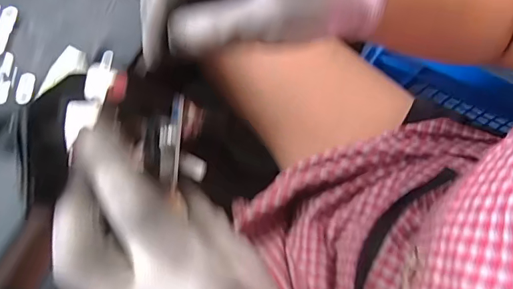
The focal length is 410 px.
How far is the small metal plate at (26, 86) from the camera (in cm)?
33.6
